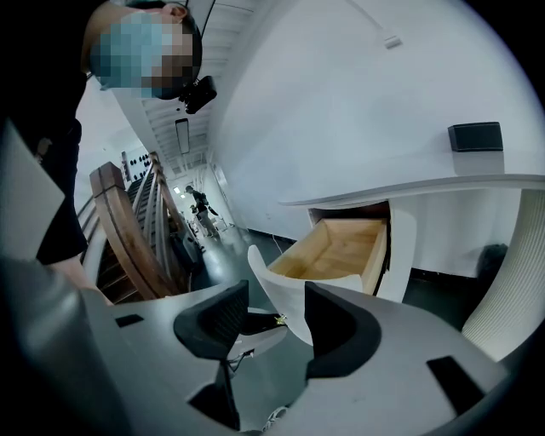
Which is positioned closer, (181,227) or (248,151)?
(248,151)

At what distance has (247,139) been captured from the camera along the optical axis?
135.9 centimetres

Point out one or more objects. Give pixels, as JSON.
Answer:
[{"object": "wooden staircase", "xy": [127, 229]}, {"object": "wooden drawer", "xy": [341, 247]}]

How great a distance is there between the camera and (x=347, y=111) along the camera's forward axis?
0.518 meters

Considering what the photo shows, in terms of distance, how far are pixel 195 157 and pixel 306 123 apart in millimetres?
3594

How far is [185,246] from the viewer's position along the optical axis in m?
1.626

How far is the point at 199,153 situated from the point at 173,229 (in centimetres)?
221.2

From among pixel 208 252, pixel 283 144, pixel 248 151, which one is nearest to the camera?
pixel 283 144

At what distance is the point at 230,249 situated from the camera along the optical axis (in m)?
2.274

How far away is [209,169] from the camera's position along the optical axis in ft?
11.167

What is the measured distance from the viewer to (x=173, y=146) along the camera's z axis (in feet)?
7.339

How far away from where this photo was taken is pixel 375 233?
0.280 meters

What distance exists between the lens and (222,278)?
4.863 feet

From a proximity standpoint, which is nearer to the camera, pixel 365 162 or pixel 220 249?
pixel 365 162

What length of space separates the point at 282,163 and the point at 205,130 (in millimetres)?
2485

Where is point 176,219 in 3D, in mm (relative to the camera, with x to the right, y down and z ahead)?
(-1845, -11, 2086)

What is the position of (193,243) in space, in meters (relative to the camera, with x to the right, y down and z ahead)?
(-1.411, 0.421, 2.012)

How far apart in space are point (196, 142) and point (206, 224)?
2.214 m
